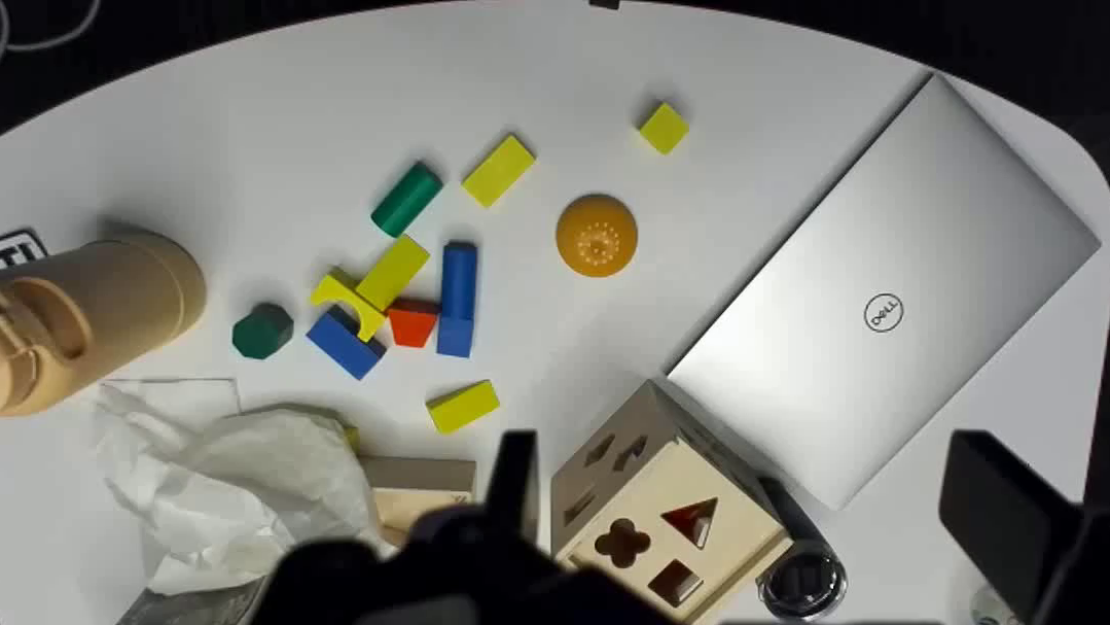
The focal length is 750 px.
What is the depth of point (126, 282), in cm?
55.1
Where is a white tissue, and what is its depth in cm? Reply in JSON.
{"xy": [241, 487], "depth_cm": 63.2}
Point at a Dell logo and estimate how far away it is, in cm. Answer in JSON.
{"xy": [885, 310], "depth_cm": 69.2}
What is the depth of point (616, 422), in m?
0.70
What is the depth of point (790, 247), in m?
0.67
